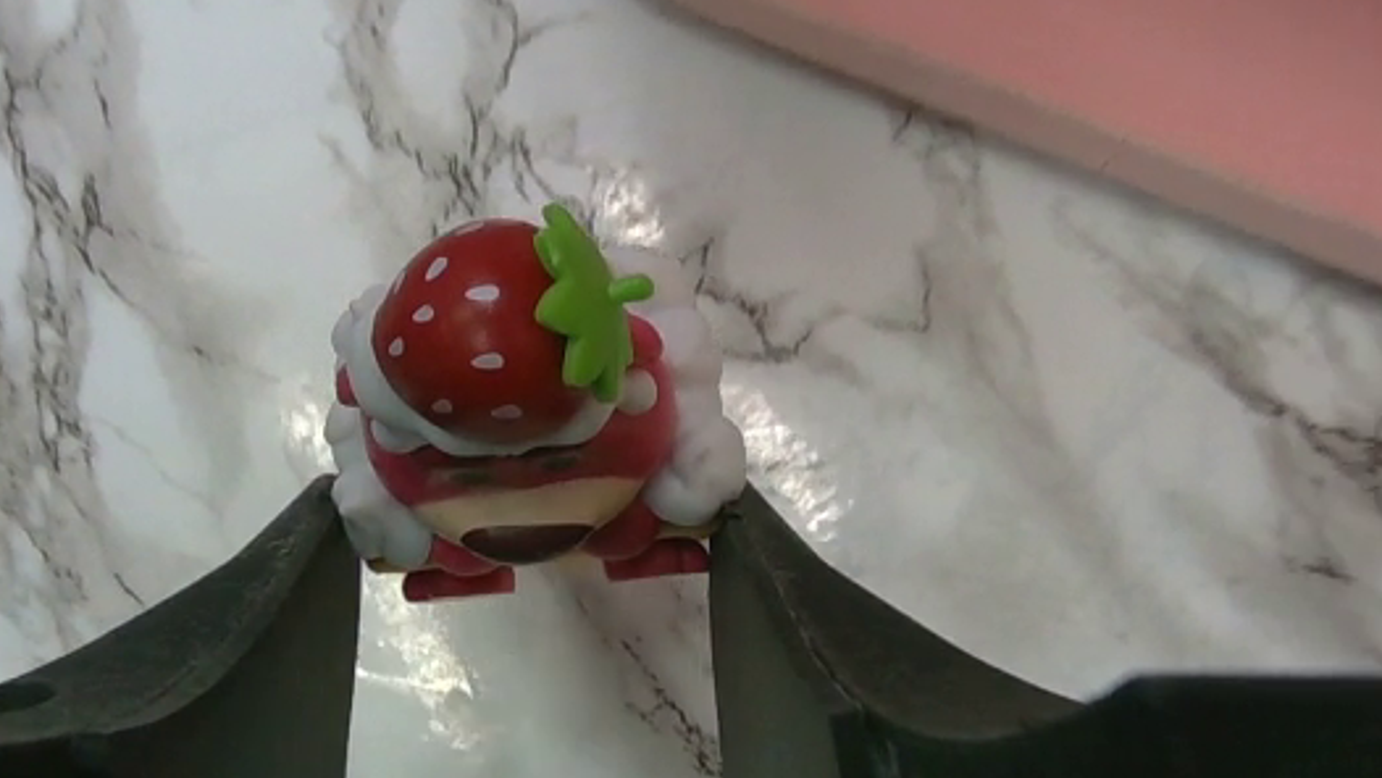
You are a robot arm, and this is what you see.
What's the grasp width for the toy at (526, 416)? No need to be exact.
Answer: 5 centimeters
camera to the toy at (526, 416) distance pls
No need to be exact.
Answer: 9 centimeters
